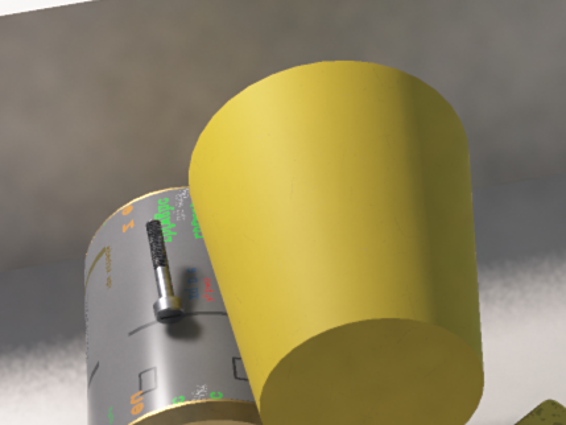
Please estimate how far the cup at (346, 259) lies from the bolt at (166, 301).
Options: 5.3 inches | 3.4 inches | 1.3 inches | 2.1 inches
3.4 inches
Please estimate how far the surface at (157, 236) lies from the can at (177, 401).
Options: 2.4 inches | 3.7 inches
2.4 inches
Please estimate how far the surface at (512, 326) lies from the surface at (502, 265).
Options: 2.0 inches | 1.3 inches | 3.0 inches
1.3 inches
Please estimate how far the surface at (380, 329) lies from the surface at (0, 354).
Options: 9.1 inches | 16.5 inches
9.1 inches
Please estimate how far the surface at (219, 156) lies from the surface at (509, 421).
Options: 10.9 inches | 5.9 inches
5.9 inches
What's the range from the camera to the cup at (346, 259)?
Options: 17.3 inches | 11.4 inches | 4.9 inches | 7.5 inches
17.3 inches
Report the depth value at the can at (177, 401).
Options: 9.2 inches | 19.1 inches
19.1 inches
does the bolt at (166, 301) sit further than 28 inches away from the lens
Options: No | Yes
No
